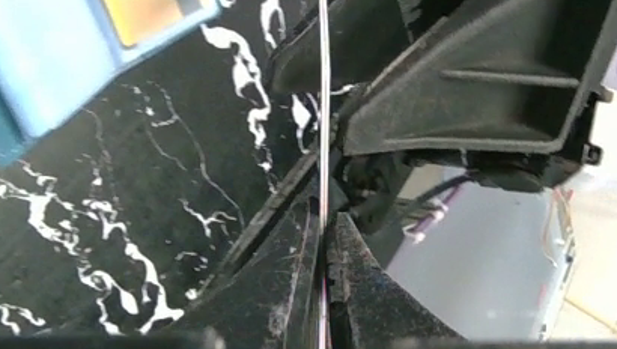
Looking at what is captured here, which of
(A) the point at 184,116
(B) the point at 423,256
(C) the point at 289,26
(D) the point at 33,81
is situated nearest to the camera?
(D) the point at 33,81

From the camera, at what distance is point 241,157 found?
1.276 feet

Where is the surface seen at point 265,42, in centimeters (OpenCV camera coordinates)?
(-2.6, -8.0, 39.4)

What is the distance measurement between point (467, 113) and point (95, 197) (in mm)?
188

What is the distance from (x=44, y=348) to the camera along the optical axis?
34mm

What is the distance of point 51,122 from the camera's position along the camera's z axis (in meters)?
0.255

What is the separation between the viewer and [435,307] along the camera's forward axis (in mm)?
634

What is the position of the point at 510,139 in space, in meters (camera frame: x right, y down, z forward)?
(0.066, -0.011, 0.208)

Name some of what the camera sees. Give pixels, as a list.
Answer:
- credit card [322, 98]

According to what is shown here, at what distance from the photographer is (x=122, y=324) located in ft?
1.096

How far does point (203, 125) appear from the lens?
14.25 inches

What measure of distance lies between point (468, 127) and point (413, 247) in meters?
0.385

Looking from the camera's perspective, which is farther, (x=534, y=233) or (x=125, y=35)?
(x=534, y=233)

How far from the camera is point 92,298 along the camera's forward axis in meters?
0.318

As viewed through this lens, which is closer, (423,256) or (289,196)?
(289,196)

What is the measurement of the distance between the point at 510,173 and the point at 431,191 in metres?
0.124

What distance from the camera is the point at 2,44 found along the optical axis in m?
0.236

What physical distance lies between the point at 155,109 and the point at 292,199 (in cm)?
13.1
